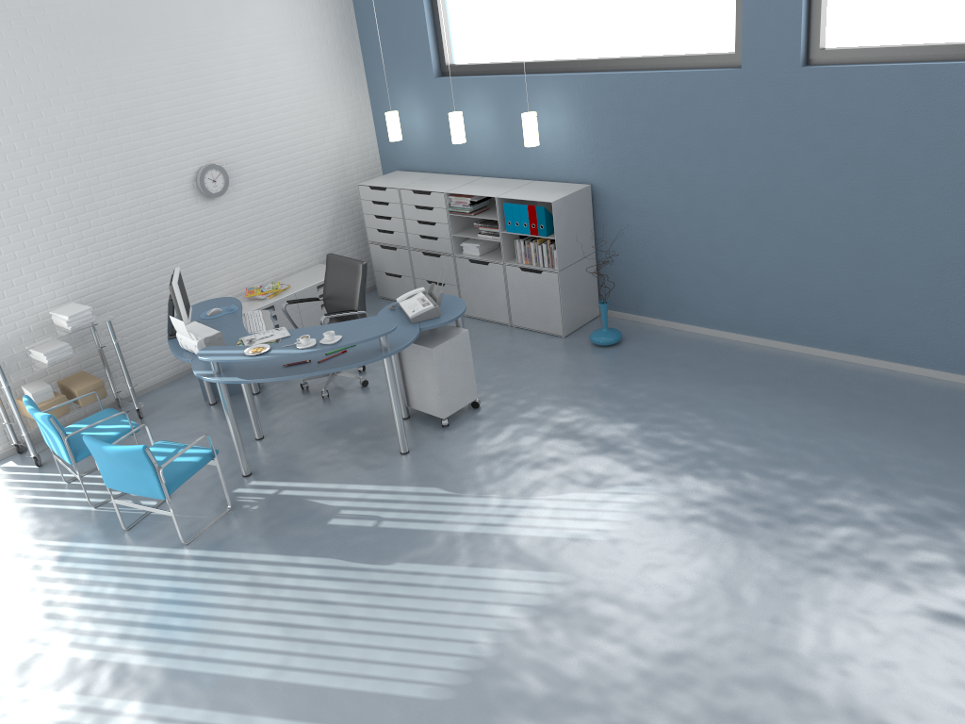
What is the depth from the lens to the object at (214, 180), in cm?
701.0
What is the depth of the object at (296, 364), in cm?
517.9
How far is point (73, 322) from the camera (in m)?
6.130
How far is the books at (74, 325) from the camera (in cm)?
615.9
